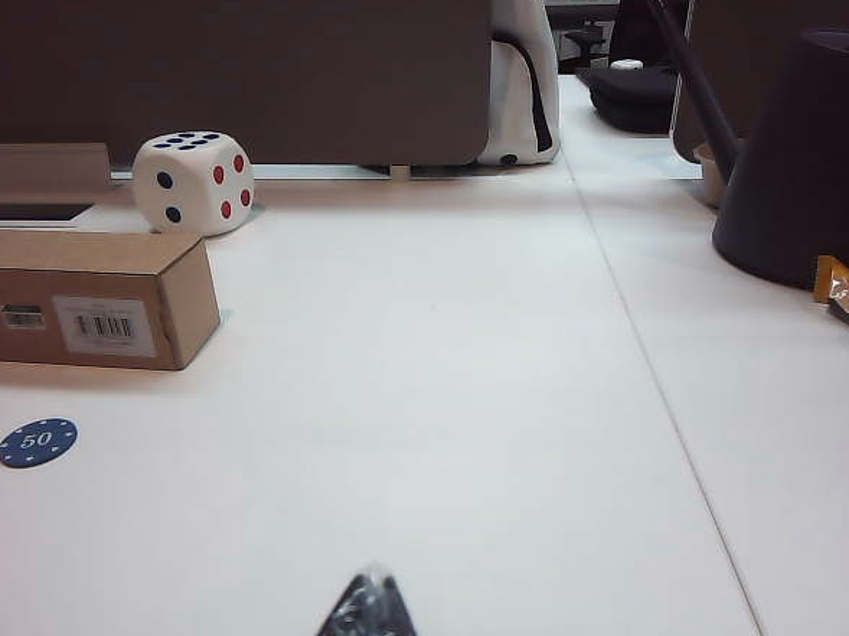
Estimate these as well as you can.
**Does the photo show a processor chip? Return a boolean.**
False

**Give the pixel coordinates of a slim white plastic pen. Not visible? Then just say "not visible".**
not visible

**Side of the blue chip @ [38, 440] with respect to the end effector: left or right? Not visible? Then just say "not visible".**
left

